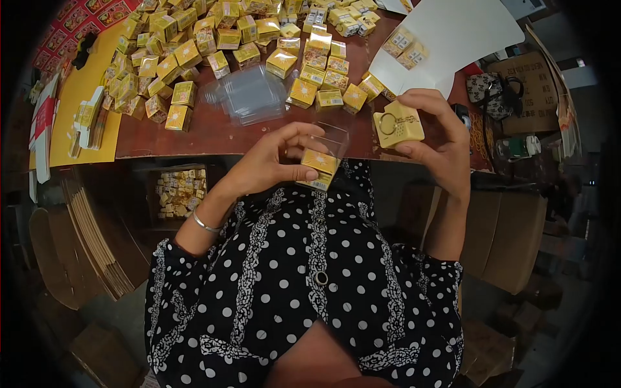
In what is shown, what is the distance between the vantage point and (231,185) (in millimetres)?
262

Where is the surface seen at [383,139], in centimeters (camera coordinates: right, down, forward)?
(8.3, -5.3, 20.9)

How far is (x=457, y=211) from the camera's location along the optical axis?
23.6cm

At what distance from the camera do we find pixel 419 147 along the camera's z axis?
19.0 cm

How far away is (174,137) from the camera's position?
35.8 centimetres

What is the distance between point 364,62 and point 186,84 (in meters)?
0.42

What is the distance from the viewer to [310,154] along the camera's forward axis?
0.30 meters

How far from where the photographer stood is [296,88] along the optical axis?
1.181ft

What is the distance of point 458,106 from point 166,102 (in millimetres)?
740

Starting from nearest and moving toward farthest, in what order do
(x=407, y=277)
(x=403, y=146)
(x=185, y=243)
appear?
(x=403, y=146) → (x=407, y=277) → (x=185, y=243)

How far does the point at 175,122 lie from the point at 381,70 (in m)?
0.50

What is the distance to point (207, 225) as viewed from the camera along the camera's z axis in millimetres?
285

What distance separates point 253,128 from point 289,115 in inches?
3.08

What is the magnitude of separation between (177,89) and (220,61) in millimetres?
113

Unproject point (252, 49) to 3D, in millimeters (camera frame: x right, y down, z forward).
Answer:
(-122, -295, 343)

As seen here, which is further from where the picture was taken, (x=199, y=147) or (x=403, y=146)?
(x=199, y=147)

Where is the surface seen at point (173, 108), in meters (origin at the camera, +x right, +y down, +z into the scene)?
(-0.284, -0.163, 0.324)

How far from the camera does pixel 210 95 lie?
1.177ft

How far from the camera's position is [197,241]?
28.7 centimetres

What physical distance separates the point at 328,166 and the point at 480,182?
1.44 metres

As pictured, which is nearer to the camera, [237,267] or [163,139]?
[237,267]

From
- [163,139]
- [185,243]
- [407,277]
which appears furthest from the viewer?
[163,139]
